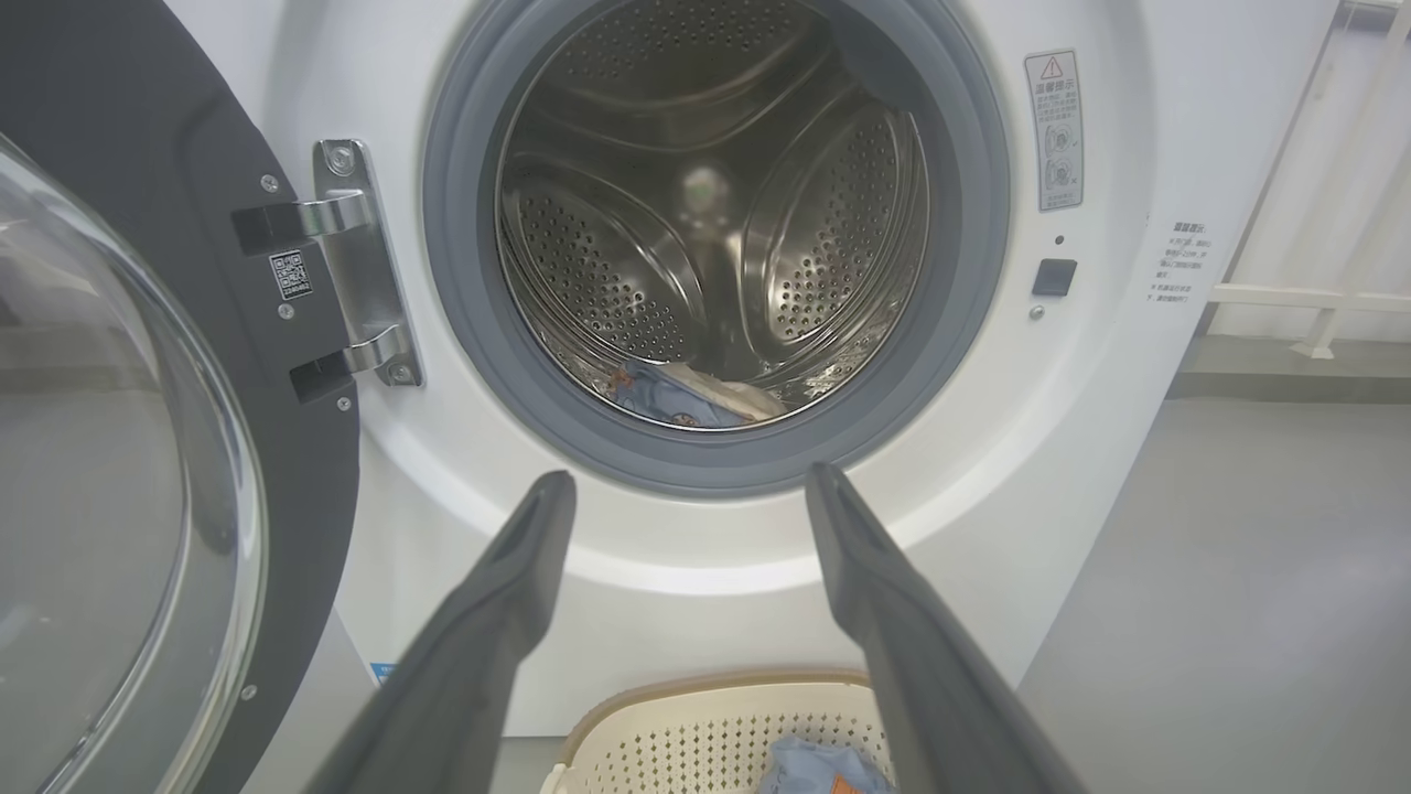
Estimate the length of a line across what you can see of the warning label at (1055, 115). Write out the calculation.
Real size ≈ 8.1 cm
Edge pixels: (1050, 53), (1065, 209)
Size in pixels = √((1065 - 1050)² + (209 - 53)²) = 157 px
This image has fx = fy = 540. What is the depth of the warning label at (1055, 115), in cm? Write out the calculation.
Distance = focal length · real size / size in pixels = 540 · 8.1 / 157 = 27.9 cm
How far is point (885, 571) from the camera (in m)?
0.077
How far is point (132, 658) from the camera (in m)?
0.201
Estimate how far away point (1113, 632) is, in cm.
66.6
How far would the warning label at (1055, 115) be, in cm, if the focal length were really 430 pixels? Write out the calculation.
Distance = focal length · real size / size in pixels = 430 · 8.1 / 157 = 22.2 cm
